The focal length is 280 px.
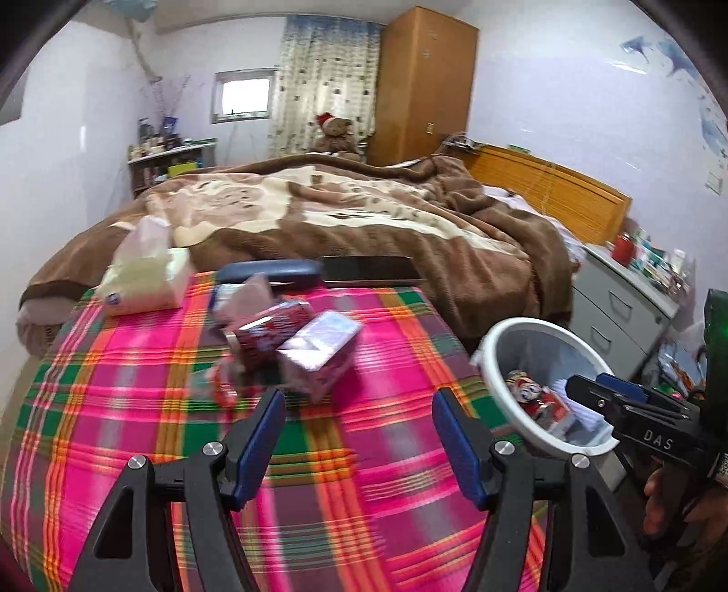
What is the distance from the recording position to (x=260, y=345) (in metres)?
0.239

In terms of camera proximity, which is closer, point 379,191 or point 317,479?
point 317,479

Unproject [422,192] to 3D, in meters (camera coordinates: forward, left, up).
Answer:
(1.237, -0.296, 0.613)

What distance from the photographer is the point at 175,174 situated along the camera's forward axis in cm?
167.8

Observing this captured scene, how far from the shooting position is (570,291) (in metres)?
0.757

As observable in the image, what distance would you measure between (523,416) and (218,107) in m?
2.901

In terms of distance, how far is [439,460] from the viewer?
205 mm

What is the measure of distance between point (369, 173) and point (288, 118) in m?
1.301

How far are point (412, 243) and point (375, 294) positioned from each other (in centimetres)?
33.8

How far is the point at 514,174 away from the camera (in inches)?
51.03

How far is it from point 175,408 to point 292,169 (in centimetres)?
143.4

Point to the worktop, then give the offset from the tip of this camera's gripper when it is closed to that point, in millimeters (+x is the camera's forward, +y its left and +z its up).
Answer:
(387,501), offset (45, -19, -99)

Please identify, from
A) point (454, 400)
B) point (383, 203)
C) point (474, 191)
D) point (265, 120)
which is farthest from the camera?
point (265, 120)

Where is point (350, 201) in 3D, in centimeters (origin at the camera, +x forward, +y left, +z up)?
(92.9, 3.8, 41.7)

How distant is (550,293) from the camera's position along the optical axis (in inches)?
28.82

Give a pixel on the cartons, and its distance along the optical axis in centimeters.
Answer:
(296, 346), 22.3 centimeters

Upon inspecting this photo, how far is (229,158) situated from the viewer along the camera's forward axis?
2042 millimetres

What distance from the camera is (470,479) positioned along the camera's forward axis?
68 millimetres

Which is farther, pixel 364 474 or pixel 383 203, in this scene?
pixel 383 203
